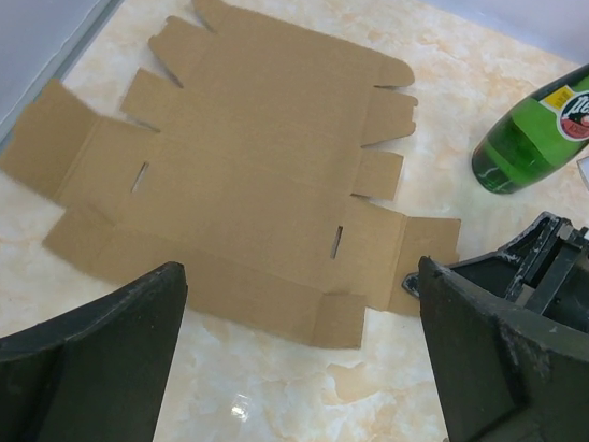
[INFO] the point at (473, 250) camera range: 39 cm
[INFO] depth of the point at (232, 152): 38 cm
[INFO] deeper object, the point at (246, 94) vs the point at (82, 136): the point at (246, 94)
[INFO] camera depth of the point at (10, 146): 33 cm
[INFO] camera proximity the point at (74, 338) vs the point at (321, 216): the point at (74, 338)
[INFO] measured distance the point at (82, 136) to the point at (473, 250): 36 cm
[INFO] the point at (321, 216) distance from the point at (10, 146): 26 cm
